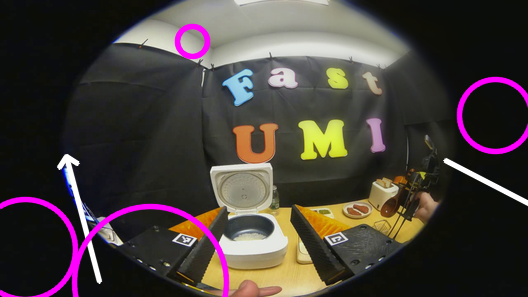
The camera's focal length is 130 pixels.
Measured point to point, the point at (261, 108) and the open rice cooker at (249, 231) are 84.8cm apart.
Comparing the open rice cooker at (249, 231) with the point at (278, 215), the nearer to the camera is the open rice cooker at (249, 231).
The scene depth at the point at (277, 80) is 87.2cm.
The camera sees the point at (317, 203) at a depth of 80.3cm.
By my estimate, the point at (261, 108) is 90.1cm from the camera.
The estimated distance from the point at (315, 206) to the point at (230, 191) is 65.8cm.
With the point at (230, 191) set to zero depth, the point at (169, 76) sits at 14.8cm.
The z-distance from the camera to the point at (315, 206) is 80.6cm.
